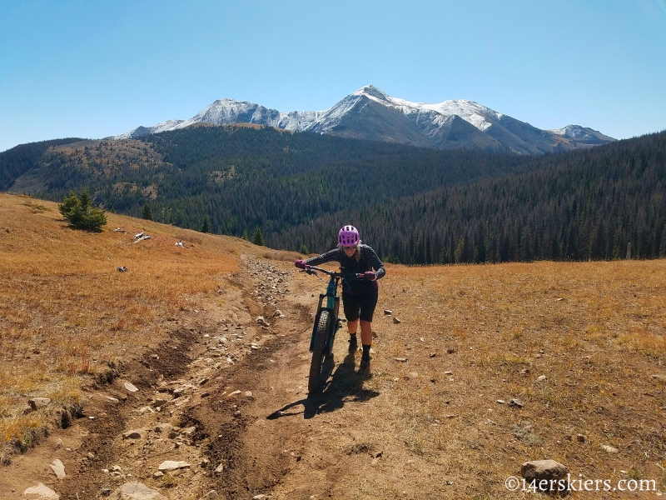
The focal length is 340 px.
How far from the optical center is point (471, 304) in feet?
48.9

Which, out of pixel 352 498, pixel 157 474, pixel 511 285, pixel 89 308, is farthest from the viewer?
pixel 511 285

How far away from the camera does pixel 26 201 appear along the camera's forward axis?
1809 inches

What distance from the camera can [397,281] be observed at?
2259cm

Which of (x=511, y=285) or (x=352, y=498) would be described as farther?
(x=511, y=285)

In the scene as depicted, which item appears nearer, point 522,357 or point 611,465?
point 611,465

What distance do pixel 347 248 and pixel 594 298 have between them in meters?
11.0

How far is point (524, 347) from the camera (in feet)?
32.6

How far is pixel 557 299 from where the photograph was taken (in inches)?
551

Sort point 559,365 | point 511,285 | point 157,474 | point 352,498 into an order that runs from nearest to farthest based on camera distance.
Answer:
point 352,498 < point 157,474 < point 559,365 < point 511,285

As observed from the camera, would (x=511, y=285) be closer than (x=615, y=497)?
No

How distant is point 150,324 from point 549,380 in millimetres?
12198

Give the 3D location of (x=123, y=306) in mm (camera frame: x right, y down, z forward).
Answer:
(-8277, 2221, 13586)

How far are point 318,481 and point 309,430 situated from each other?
1.39m

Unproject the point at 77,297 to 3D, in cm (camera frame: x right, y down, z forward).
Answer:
(-1046, 192, 1405)

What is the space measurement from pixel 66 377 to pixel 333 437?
248 inches

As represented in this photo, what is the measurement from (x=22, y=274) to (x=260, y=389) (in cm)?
1620

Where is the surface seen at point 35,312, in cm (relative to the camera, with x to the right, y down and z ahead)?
(-1037, 216, 1197)

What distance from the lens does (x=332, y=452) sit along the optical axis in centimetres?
553

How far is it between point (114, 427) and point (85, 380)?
1.82 meters

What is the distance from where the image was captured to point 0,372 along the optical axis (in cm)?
765

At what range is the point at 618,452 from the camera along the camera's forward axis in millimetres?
5324

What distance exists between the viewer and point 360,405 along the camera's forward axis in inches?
284
